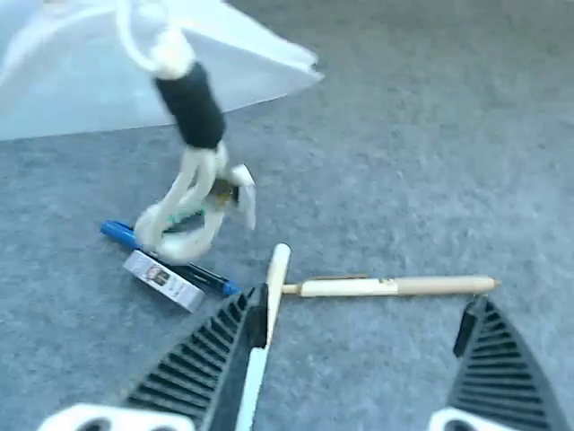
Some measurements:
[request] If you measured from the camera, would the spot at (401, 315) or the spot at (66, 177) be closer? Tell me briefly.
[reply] the spot at (401, 315)
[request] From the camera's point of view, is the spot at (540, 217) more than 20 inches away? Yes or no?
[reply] no
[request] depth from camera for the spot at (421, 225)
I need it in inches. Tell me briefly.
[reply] Maybe 11.6 inches.
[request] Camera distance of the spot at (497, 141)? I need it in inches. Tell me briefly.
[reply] 12.7 inches or so.
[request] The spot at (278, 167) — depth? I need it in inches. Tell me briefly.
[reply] I'd estimate 13.0 inches.
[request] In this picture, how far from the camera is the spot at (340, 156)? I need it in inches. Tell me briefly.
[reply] The depth is 13.0 inches.
